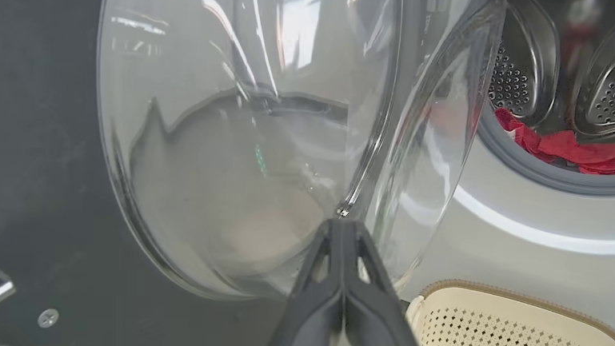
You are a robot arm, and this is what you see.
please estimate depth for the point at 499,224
457mm.
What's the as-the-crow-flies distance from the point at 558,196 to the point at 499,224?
74mm.
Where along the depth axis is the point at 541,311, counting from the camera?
457mm.
